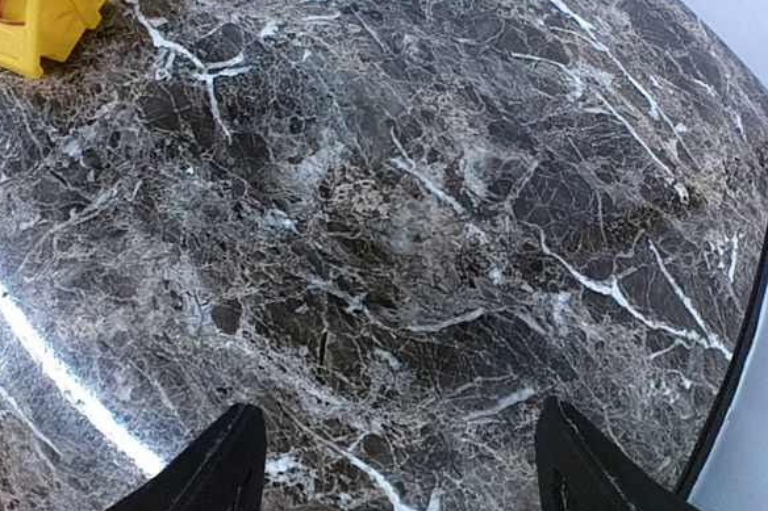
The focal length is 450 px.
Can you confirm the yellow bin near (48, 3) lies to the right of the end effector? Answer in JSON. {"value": false}
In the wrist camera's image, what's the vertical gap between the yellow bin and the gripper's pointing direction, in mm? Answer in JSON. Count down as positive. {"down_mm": -108}
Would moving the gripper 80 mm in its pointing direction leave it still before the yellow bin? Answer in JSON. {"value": true}
